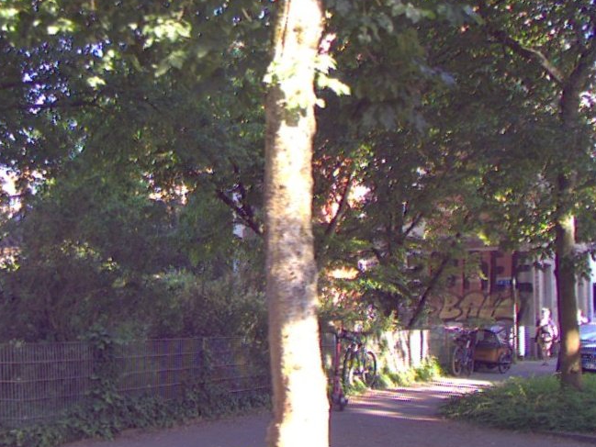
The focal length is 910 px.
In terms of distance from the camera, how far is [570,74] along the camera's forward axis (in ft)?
46.2

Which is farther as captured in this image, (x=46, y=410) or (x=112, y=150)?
(x=112, y=150)

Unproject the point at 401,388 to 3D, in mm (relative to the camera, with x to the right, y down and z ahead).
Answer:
(1953, 3128, 18704)

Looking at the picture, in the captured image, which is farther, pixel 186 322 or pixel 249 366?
pixel 249 366

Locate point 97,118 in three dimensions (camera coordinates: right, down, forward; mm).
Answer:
(-4133, -2145, 18863)

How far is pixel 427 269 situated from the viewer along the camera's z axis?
31031mm

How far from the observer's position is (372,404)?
51.0ft

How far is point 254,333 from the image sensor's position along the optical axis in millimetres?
14610

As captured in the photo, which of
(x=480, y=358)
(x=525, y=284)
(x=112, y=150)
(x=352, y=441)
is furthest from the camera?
(x=525, y=284)

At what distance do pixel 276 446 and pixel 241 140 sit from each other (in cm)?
899

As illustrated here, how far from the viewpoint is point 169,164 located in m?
21.3

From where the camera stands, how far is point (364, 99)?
673cm

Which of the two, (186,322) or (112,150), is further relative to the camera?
(112,150)

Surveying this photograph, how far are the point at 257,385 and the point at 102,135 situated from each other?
6674 millimetres

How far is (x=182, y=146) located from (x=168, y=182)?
8044 mm

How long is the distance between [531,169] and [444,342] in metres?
11.0

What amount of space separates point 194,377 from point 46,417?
10.8ft

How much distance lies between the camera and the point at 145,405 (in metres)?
11.4

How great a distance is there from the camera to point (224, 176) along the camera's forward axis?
21.8 m

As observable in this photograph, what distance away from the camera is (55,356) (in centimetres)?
1017

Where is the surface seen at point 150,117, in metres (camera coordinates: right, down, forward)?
(-2.80, -1.95, 17.46)

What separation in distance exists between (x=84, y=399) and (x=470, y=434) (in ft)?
15.3

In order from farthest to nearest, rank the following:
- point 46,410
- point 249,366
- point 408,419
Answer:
point 249,366 → point 408,419 → point 46,410
